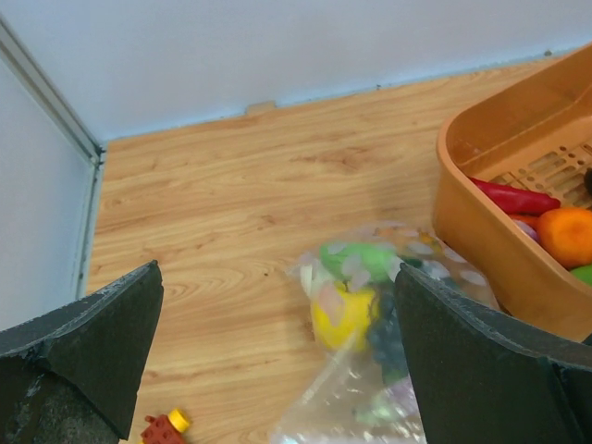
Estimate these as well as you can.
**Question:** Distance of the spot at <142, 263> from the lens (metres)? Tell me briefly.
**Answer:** The depth of the spot at <142, 263> is 0.598 metres.

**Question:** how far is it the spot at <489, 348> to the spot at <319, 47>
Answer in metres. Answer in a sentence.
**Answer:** The segment joining the spot at <489, 348> and the spot at <319, 47> has a length of 0.679 metres.

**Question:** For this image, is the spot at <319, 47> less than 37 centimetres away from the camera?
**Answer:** No.

